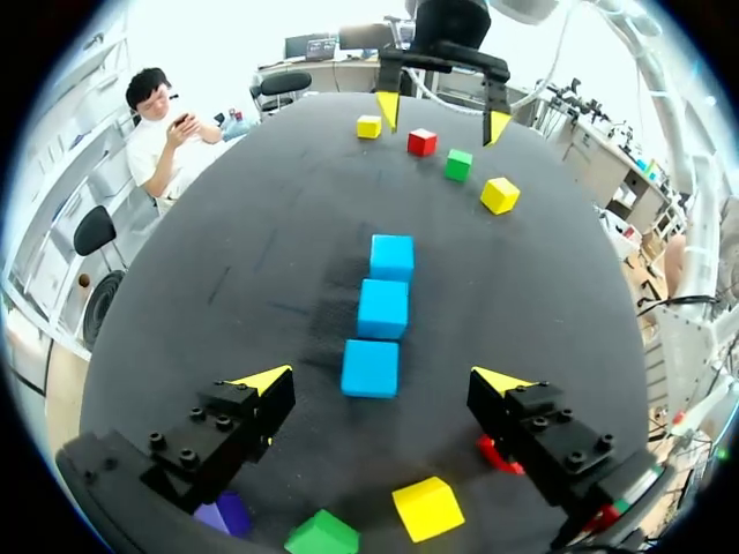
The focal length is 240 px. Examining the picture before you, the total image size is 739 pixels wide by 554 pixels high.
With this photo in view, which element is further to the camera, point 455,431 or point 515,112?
point 515,112

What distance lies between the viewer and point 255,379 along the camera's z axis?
8.3cm

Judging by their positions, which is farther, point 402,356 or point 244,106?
point 244,106

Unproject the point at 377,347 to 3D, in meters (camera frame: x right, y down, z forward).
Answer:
(-0.002, 0.038, 0.137)

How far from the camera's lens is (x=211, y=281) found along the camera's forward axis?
0.614 feet

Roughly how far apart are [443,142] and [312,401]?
403mm

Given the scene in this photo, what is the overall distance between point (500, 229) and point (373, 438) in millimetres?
235

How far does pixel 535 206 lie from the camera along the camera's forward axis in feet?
0.90

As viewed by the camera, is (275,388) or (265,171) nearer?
(275,388)

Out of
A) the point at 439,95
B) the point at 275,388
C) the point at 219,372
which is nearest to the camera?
the point at 275,388

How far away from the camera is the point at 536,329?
0.582ft

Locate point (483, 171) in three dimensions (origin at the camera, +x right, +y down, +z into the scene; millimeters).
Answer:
(150, -162, 306)

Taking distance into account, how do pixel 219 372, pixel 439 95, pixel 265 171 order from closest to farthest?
pixel 219 372
pixel 265 171
pixel 439 95

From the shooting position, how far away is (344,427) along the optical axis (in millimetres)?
135

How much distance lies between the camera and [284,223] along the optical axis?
0.23m

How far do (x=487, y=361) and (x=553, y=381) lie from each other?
68 mm

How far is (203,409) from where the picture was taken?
0.187ft

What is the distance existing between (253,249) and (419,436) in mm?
211

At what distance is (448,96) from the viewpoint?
1.83 m

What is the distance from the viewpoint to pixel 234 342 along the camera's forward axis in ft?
0.52

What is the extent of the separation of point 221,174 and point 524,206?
0.44 m

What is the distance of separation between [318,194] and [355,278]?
4.81 inches

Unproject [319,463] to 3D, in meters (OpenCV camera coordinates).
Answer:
(-0.039, 0.116, 0.120)
